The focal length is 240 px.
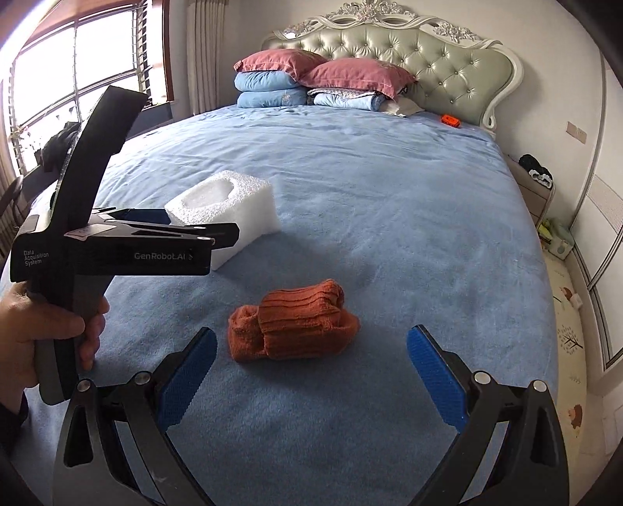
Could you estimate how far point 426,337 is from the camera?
0.312ft

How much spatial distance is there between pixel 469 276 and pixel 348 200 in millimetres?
173

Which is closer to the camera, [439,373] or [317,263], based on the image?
[439,373]

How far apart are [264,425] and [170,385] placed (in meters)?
0.074

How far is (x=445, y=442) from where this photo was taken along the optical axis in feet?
0.316

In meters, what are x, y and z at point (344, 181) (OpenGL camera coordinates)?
(0.051, 0.120, -0.340)

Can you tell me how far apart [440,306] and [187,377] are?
185 millimetres

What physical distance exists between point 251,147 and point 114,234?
491mm

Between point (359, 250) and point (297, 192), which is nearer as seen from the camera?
point (359, 250)

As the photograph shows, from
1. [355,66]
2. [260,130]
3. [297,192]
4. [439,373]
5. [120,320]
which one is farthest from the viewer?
[355,66]

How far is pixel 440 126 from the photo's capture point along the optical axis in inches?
33.20

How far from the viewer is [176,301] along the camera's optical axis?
17.5 cm

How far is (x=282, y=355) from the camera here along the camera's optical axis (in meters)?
0.128

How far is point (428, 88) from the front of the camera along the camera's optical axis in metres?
1.105

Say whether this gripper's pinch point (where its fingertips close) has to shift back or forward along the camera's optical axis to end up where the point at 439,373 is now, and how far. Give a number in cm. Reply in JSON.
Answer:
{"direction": "back", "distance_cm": 5.2}

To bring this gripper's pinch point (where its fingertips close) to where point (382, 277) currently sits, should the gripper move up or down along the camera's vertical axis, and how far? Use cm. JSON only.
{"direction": "up", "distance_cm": 2.3}

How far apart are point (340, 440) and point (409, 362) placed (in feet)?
0.229

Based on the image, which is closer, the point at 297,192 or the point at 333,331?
the point at 333,331

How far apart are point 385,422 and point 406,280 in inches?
4.78

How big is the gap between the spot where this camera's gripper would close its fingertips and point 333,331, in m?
0.016

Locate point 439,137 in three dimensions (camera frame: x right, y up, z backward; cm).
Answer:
(46.1, 44.5, -67.8)

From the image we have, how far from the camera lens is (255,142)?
0.536m

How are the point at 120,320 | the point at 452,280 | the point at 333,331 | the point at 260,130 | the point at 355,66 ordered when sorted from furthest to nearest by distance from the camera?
the point at 355,66 > the point at 260,130 > the point at 452,280 > the point at 120,320 > the point at 333,331

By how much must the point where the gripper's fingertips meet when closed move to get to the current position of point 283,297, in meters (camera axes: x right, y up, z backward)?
(-0.017, 0.015, -0.011)

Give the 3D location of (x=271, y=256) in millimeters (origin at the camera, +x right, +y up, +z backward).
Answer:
(-35, 5, -218)

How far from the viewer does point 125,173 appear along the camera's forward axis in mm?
491

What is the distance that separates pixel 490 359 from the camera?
0.136 meters
